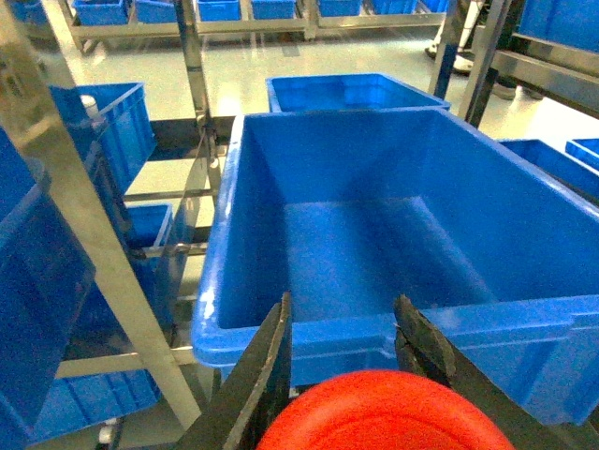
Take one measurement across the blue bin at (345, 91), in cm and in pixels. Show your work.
Physical span ≈ 33.8 cm
Opposite edges: (268, 93), (422, 91)
Span in the image = √((422 − 268)² + (93 − 91)²) = 154 px
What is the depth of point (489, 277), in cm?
50.9
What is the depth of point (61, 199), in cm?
28.2
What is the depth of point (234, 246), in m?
0.352
